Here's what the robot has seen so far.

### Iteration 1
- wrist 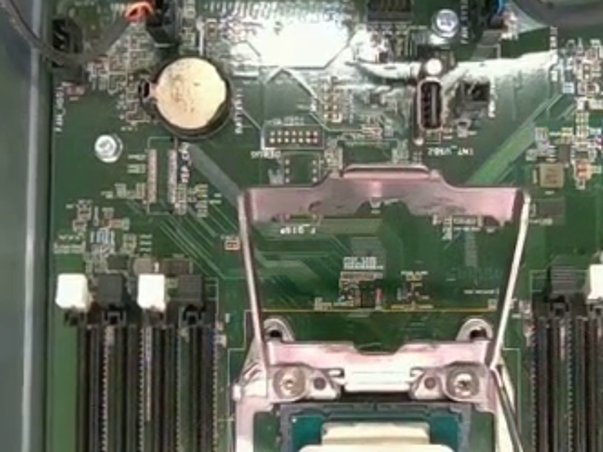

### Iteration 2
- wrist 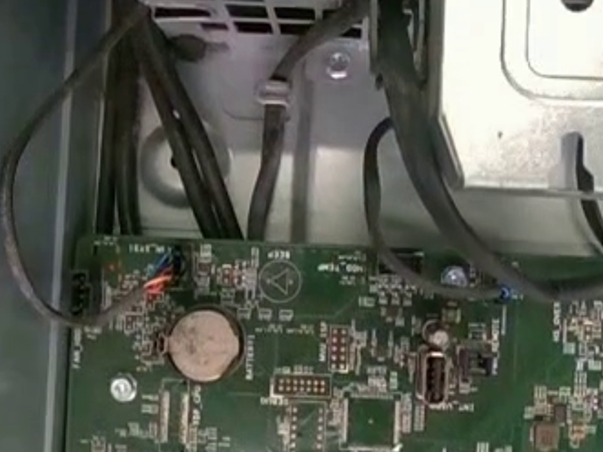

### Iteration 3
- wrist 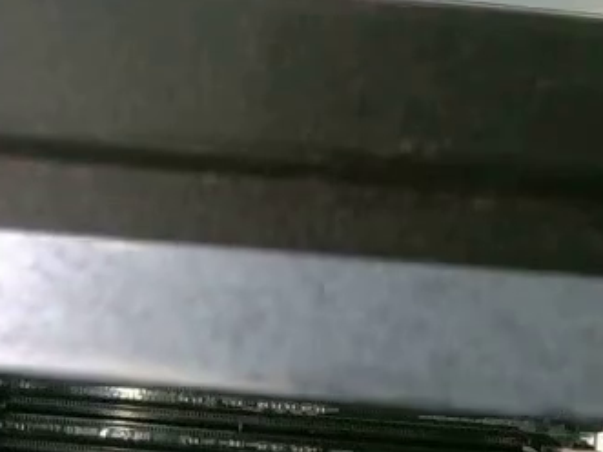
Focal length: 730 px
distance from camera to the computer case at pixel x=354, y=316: 3.3 centimetres
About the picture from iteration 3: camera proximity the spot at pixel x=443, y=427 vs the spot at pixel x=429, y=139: the spot at pixel x=429, y=139
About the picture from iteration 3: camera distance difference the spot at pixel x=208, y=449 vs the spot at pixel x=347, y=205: 14.4 centimetres
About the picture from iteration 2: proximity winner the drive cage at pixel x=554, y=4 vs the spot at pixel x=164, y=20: the drive cage at pixel x=554, y=4
